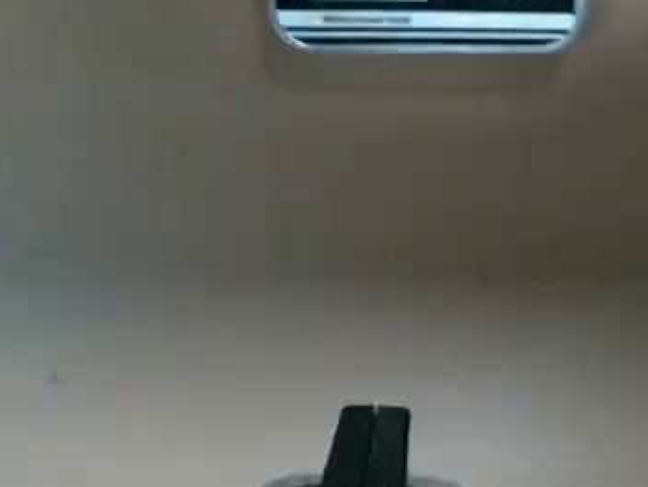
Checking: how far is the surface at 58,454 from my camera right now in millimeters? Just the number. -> 386
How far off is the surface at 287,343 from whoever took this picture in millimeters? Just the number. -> 375
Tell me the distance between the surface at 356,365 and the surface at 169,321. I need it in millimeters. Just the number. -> 97
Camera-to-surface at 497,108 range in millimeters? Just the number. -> 355
